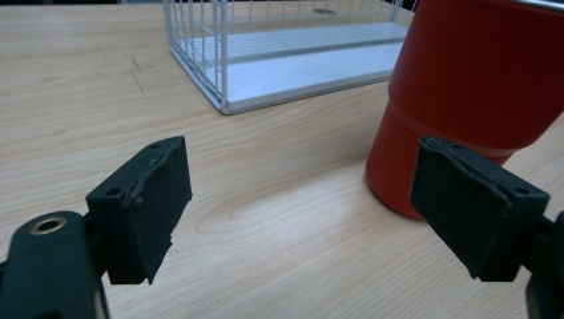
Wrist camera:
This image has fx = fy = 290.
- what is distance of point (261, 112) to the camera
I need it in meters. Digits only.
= 0.276
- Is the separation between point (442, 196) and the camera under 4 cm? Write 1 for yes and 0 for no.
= 0
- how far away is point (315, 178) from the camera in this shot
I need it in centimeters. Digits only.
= 21.6
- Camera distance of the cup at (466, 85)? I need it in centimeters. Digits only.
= 13.3
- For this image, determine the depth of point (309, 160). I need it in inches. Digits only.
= 9.1
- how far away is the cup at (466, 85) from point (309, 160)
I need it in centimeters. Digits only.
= 12.2
